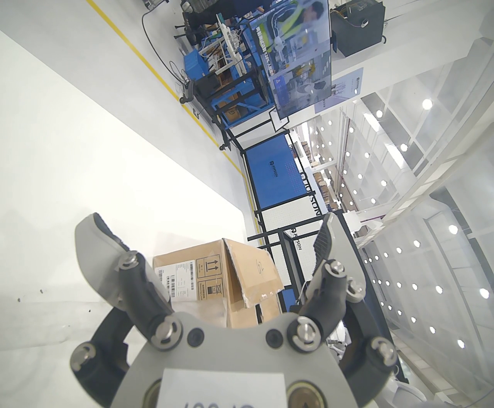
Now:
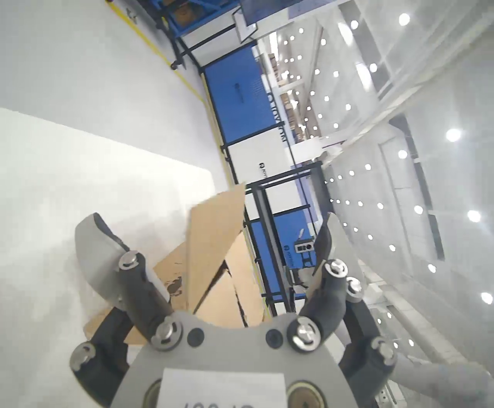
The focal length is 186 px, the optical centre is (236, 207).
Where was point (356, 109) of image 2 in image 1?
[393, 185]
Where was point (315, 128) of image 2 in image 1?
[351, 203]
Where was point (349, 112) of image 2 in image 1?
[385, 188]
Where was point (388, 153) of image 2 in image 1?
[437, 229]
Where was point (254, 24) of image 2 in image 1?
[286, 118]
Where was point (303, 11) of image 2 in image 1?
[328, 106]
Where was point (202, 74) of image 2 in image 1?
[243, 155]
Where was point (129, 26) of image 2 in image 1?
[193, 120]
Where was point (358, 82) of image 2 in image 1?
[390, 161]
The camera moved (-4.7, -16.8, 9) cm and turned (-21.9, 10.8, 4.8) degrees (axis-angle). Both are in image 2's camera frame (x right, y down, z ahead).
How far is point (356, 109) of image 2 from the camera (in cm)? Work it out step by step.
Match in image 1: (393, 185)
Lens distortion: too large to triangulate
Depth ≈ 406.1 cm
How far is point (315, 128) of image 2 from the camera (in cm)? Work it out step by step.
Match in image 1: (351, 203)
Lens distortion: small
Without the rotation = (351, 203) rotated by (21.9, -10.8, -4.8) degrees = (311, 123)
Shift in y = 123 − 128 = -5 px, too small to triangulate
Depth ≈ 498.0 cm
